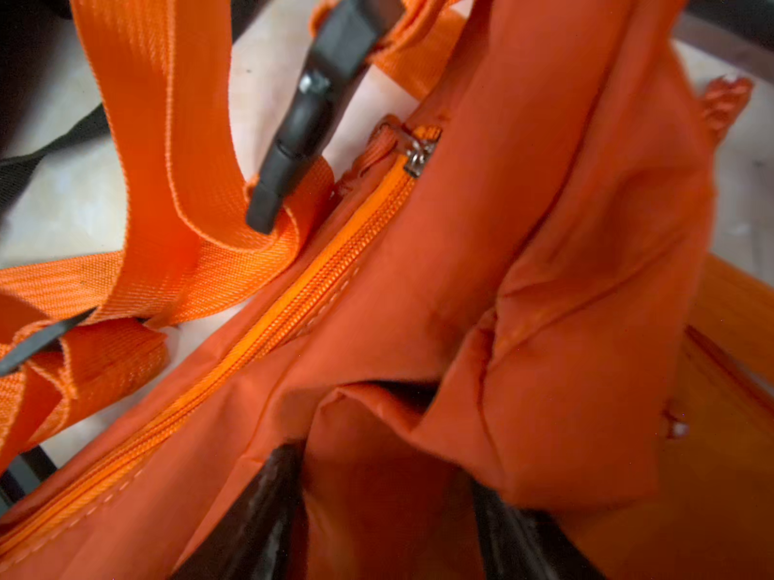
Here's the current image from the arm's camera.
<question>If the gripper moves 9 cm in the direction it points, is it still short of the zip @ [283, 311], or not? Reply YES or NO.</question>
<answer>NO</answer>
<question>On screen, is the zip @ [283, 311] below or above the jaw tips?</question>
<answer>above</answer>
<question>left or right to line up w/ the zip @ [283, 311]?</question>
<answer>left</answer>
